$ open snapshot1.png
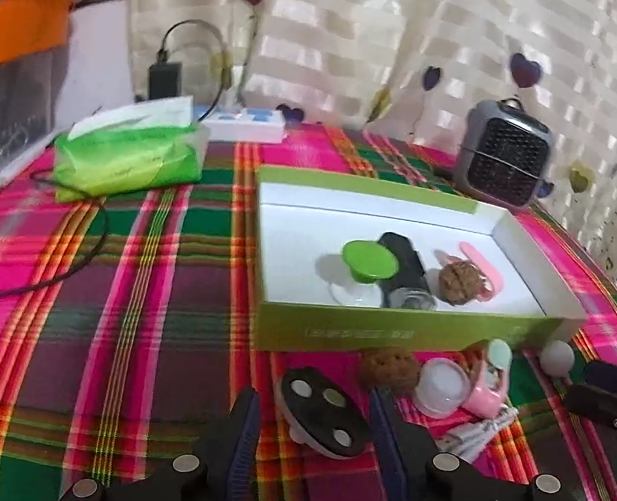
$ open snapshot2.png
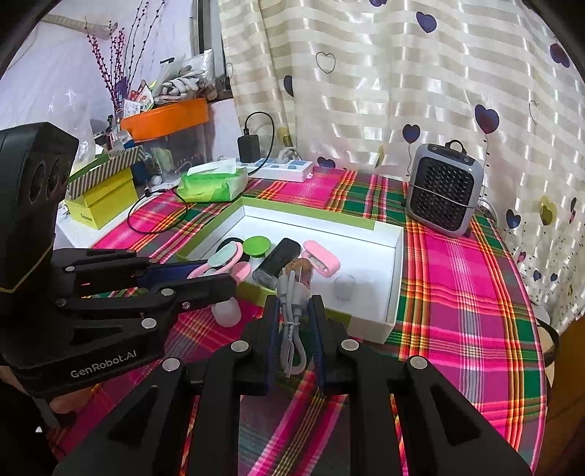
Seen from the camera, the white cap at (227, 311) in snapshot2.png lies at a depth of 199 millimeters.
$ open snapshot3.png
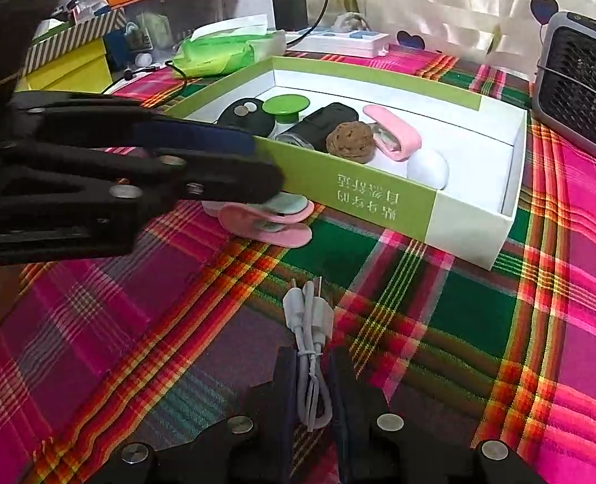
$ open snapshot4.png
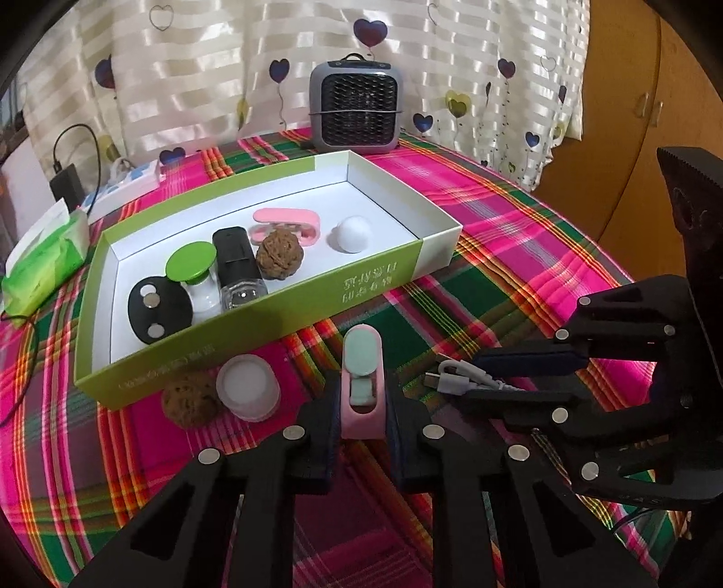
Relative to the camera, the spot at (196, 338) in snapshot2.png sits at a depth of 193 millimeters.
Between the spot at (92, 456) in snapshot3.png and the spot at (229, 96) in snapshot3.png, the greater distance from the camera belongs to the spot at (229, 96) in snapshot3.png.
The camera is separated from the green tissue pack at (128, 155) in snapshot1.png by 265 millimeters.
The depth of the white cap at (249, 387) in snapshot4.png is 107 millimeters.
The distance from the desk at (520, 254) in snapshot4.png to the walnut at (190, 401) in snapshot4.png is 254 millimeters.
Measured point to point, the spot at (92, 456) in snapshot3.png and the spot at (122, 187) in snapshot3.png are 110 millimeters apart.
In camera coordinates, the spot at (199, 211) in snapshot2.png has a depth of 389 millimeters.
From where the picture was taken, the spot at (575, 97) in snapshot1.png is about 448 millimeters away.
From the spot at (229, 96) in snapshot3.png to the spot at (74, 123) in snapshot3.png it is 182 millimeters.
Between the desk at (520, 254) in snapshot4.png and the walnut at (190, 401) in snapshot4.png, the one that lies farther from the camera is the desk.
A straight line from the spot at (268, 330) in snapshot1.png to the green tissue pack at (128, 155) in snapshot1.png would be 212 millimeters long.
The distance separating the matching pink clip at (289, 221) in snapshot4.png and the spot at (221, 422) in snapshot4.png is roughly 129 millimeters.
